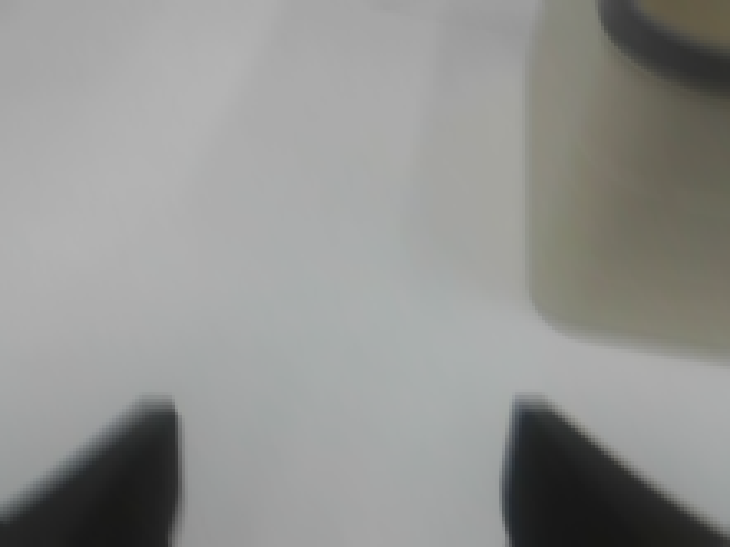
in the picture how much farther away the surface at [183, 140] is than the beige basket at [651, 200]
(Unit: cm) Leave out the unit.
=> 19
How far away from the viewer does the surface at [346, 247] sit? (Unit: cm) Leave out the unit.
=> 47
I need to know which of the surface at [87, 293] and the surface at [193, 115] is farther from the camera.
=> surface at [193, 115]
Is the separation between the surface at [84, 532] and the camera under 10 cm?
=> Yes
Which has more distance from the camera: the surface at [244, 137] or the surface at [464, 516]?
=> surface at [244, 137]
